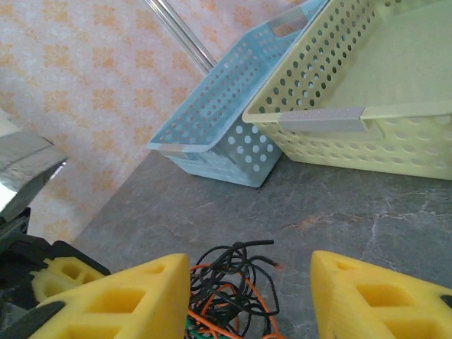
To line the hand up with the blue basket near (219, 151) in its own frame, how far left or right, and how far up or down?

Left: 2.9 cm / down: 6.1 cm.

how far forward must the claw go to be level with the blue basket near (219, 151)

20.7 cm.

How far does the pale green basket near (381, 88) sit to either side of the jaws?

Right: 14.6 cm.

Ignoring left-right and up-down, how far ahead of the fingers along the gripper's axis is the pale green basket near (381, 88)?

25.5 cm.

